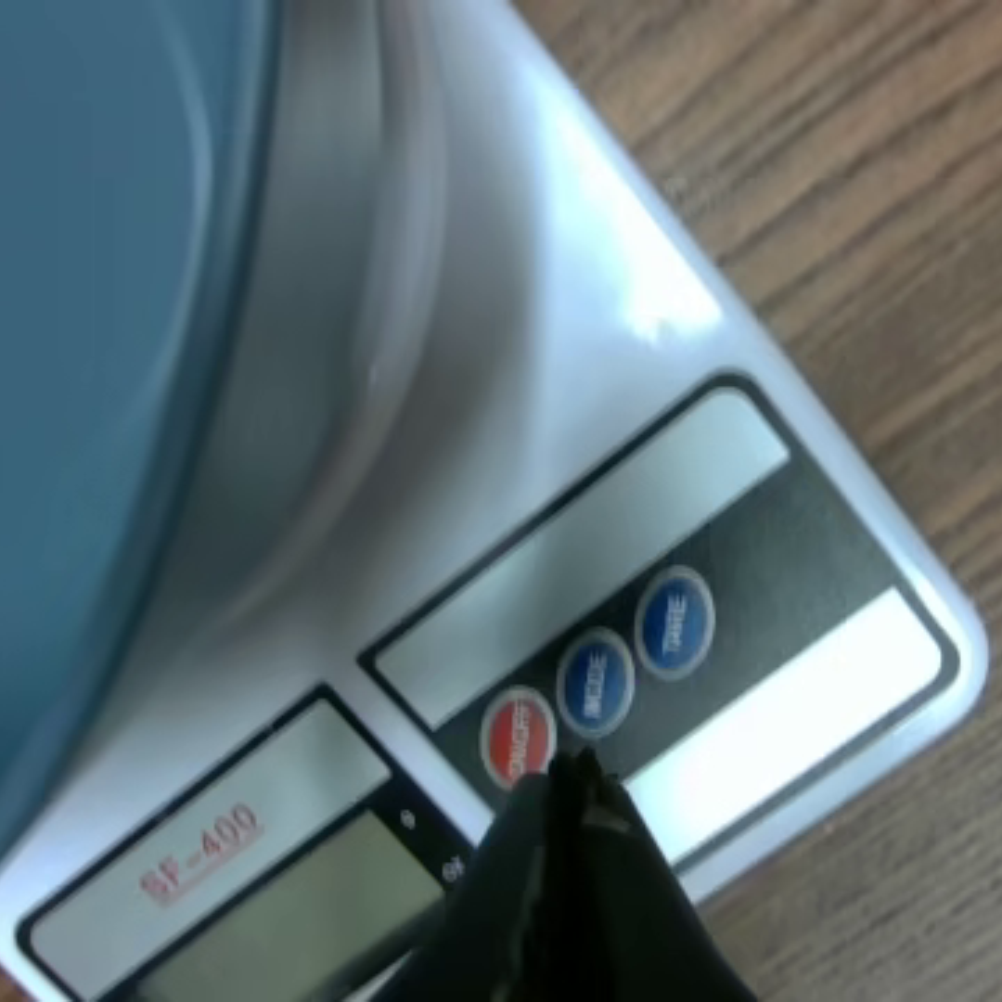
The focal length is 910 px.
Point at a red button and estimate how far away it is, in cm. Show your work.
Location: (519, 736)
Edges: (481, 751), (551, 718)
Size in pixels = sqrt((551 - 481)^2 + (751 - 718)^2) = 77 px
Physical size: about 1.1 cm
Distance = focal length * physical size / size in pixels = 910 * 1.1 / 77 = 13.0 cm
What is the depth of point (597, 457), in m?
0.123
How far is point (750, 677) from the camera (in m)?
0.128
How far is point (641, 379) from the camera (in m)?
0.122
